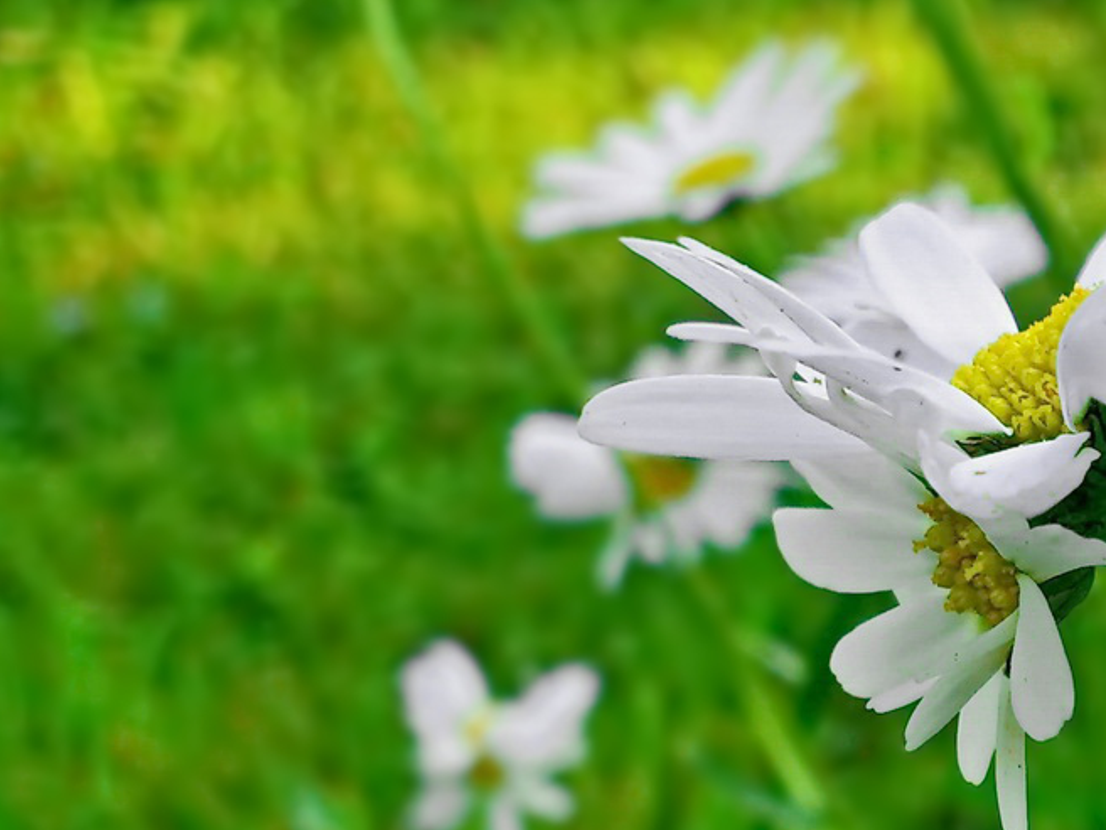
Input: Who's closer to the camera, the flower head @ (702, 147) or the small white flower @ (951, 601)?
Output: the small white flower
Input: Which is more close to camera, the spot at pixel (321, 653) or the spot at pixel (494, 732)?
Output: the spot at pixel (494, 732)
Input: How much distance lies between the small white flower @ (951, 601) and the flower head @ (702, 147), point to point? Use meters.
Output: around 0.188 meters
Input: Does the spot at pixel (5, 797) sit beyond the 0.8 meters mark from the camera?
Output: no
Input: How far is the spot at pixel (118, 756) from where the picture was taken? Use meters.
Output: around 0.420 meters
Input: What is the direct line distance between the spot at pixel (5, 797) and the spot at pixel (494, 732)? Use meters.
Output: around 0.084 meters
